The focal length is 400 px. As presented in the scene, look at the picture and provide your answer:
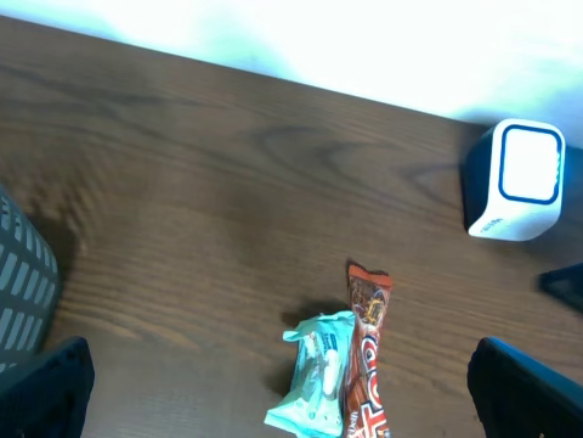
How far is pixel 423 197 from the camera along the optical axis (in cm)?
49.6

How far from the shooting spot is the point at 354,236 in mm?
462

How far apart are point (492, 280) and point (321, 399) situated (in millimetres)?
256

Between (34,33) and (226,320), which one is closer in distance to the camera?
(226,320)

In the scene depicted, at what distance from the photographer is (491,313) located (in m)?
0.454

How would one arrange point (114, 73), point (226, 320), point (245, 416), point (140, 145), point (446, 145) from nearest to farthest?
point (245, 416), point (226, 320), point (140, 145), point (114, 73), point (446, 145)

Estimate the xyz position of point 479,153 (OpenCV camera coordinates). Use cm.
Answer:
(22.2, -7.7, 47.2)

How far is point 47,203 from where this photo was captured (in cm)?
42.0

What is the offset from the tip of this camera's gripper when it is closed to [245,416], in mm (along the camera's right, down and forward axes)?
(-40, 156, 281)

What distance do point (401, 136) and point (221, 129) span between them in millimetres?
235

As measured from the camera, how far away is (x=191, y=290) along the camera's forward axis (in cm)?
41.1

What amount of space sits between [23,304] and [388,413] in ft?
1.132

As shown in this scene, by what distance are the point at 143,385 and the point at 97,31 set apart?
1.444ft

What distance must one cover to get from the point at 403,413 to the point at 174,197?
0.334m

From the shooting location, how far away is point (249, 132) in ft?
1.613

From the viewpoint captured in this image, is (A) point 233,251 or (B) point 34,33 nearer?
(A) point 233,251

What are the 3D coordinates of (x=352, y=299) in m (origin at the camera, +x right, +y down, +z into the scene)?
(0.066, 0.087, 0.429)

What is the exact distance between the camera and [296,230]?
1.490 feet

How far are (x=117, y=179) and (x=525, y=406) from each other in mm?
447

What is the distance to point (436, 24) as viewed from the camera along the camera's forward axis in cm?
42.0

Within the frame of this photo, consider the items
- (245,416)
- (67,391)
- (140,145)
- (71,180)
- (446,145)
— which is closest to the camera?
(67,391)

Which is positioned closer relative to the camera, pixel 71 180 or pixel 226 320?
pixel 226 320

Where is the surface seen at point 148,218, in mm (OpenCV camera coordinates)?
(-158, -1, 432)

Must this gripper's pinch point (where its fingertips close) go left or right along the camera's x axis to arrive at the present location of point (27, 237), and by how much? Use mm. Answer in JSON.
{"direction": "left", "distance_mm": 195}

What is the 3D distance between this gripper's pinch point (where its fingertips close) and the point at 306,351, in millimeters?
299

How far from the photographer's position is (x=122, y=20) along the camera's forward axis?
1.580 ft

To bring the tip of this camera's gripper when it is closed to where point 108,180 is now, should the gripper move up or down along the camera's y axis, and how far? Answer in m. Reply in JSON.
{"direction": "up", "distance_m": 0.077}
